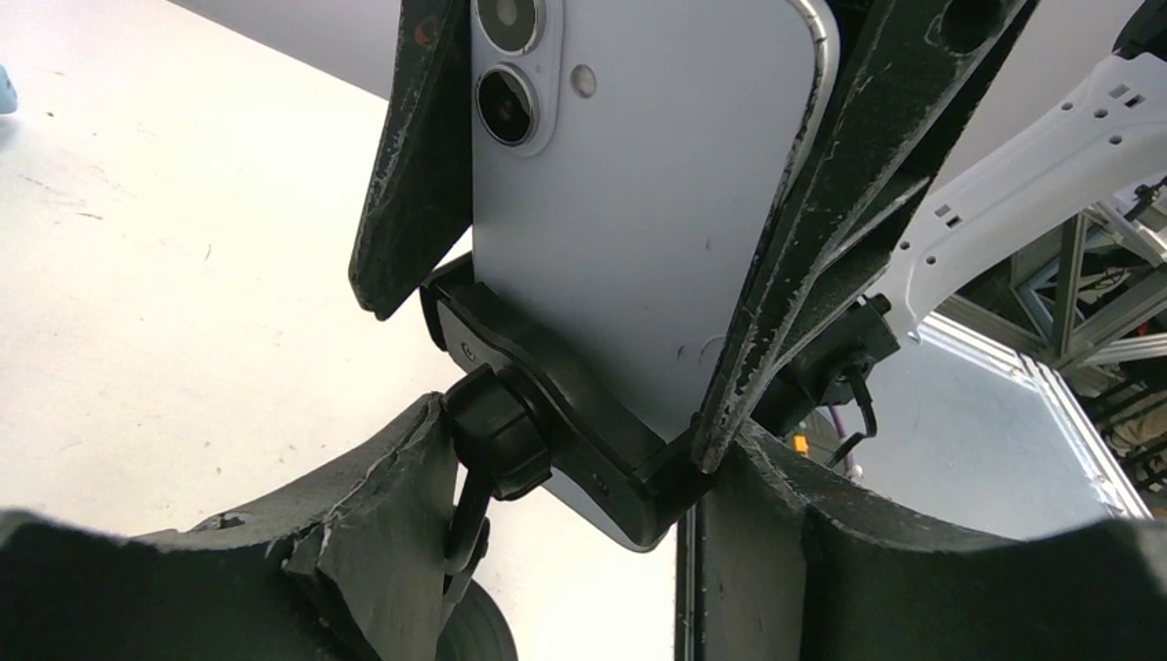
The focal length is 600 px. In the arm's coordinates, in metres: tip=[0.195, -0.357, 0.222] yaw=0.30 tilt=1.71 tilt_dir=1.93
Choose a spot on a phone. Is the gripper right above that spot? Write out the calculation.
Phone: at (648, 193)
Going straight down, the gripper lands: below the image
Offset right in the image ~ -0.015 m
Offset up in the image ~ -0.007 m, ignoring height (the point only appears above the landing spot because of the viewpoint)
Image right, in the arm's axes = (cos(yaw), sin(yaw)) = (cos(0.30), sin(0.30)) = (0.955, 0.296)
Image up, in the arm's axes = (-sin(yaw), cos(yaw)) = (-0.296, 0.955)
Move = offset right * image right + offset up * image up = -0.015 * (0.955, 0.296) + (-0.007) * (-0.296, 0.955) = (-0.012, -0.011) m
New position = tip + move = (0.195, -0.357) + (-0.012, -0.011) = (0.183, -0.368) m
Length of the move = sqrt((-0.012)**2 + (-0.011)**2) = 0.016 m
Lined up (within 0.02 m)? 0.016 < 0.02, so yes
